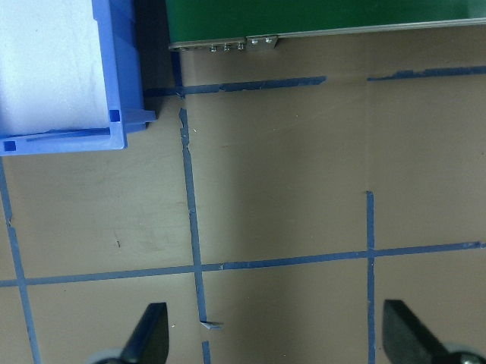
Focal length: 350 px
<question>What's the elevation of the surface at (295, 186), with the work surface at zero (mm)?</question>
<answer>0</answer>
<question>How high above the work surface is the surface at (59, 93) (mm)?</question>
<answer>24</answer>
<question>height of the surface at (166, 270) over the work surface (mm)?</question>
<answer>0</answer>
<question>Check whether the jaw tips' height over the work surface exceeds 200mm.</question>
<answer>Yep.</answer>
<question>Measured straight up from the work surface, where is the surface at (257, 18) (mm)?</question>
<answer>74</answer>
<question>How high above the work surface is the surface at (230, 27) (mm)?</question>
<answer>75</answer>
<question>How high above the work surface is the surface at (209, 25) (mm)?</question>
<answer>75</answer>
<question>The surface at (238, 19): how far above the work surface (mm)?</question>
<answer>74</answer>
